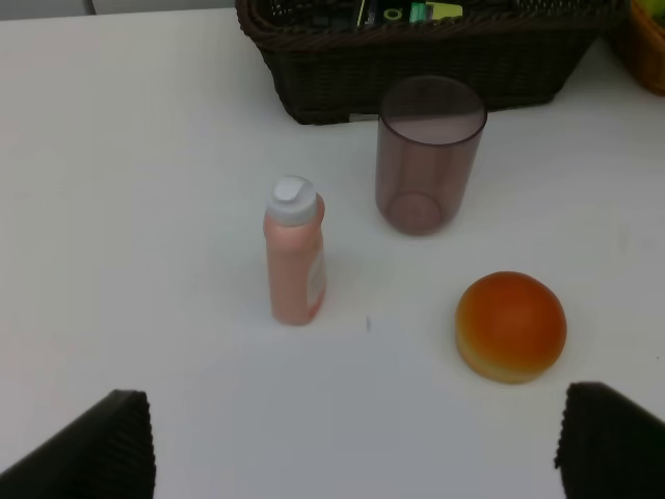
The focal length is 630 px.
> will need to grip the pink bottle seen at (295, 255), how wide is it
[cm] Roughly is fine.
about 3 cm
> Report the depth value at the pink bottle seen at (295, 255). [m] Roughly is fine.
about 0.35 m
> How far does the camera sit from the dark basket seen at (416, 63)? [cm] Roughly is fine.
about 48 cm
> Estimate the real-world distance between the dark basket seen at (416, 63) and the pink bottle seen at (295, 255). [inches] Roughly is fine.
about 8 in
